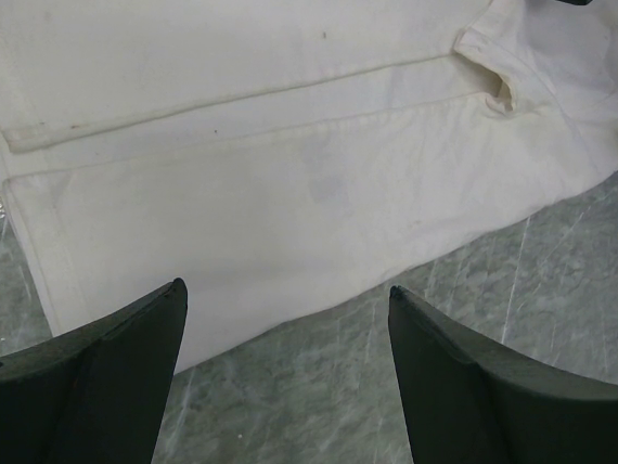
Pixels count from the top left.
[request] Tell me how far into the scene the surface at (98, 194) sits, measured from the camera. A rough figure will do.
[reply] 250 mm.
[request] How far away from the viewer does the surface at (474, 193) sit? A rough figure will do.
[reply] The surface at (474, 193) sits about 385 mm away.
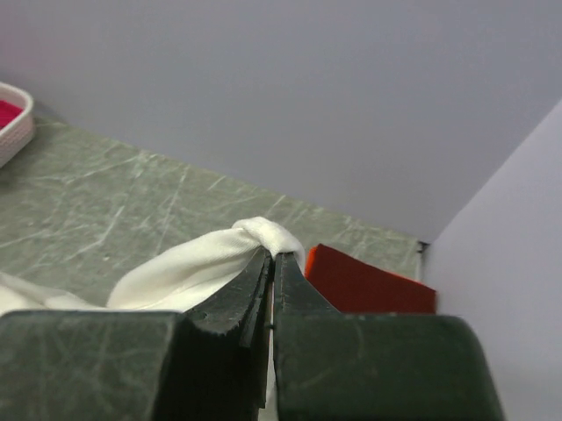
[request] Tell me how far into the scene the surface at (349, 33) sits, measured from the camera. A rough figure will do.
[reply] 515 mm.
[request] How far away from the viewer does the surface at (385, 103) sit? A rough figure will do.
[reply] The surface at (385, 103) sits about 581 mm away.
